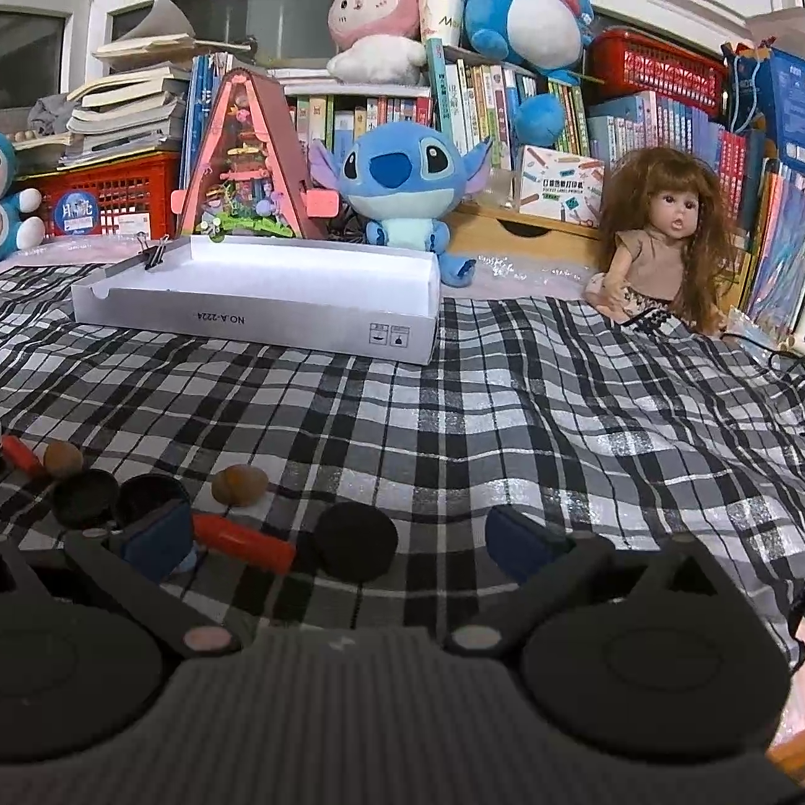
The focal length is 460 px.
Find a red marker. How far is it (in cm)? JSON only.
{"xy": [244, 546], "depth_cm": 16.5}
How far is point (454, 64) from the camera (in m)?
0.53
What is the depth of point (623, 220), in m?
0.46
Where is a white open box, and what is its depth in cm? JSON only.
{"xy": [257, 322], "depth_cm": 32.2}
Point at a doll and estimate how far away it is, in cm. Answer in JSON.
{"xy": [658, 248], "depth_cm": 44.1}
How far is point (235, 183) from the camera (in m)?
0.52
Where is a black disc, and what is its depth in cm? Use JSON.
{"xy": [355, 540], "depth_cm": 17.5}
